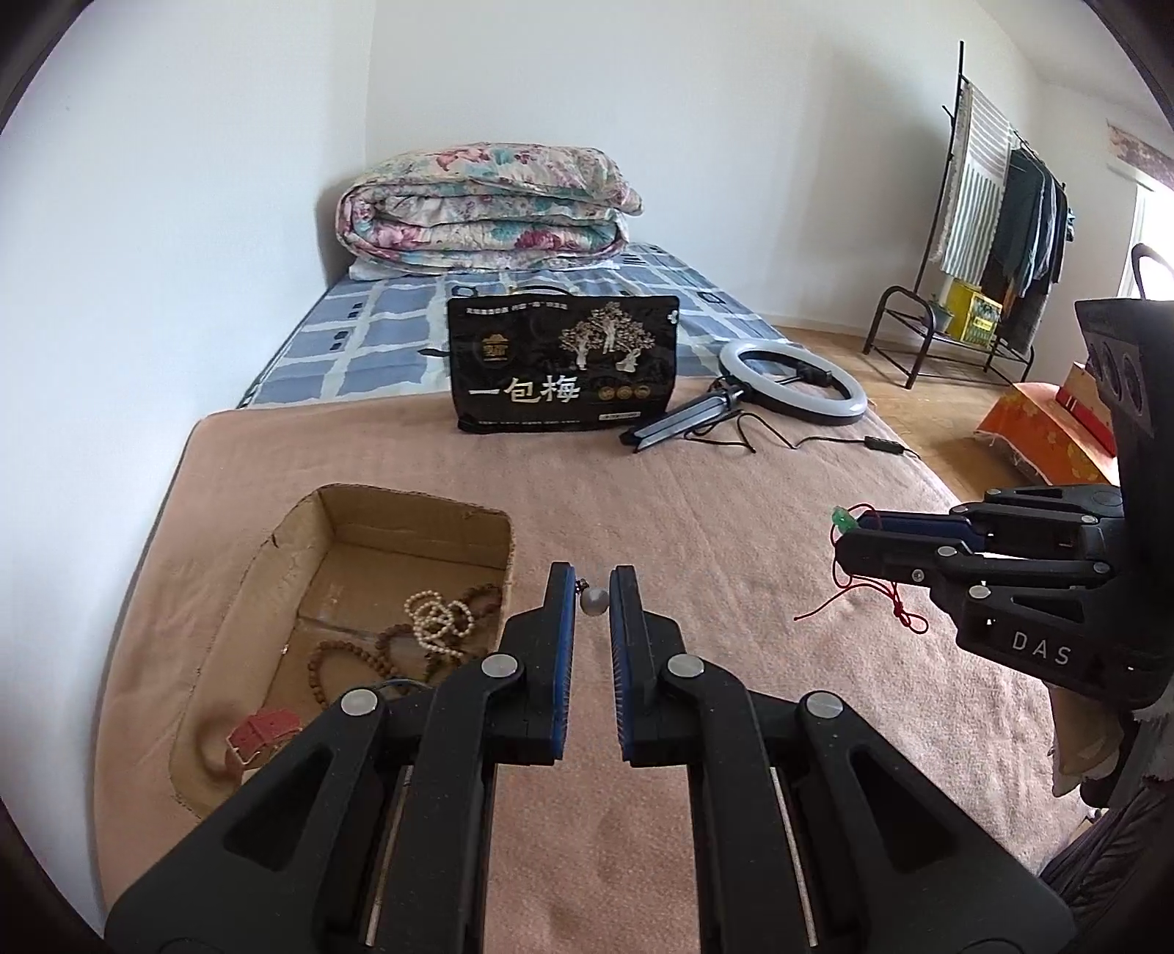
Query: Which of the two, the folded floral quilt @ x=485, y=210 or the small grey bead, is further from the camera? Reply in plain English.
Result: The folded floral quilt is the farther one.
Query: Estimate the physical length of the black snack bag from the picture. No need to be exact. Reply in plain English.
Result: It's about 0.24 m long.
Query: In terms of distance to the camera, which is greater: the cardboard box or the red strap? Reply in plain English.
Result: The cardboard box is further away.
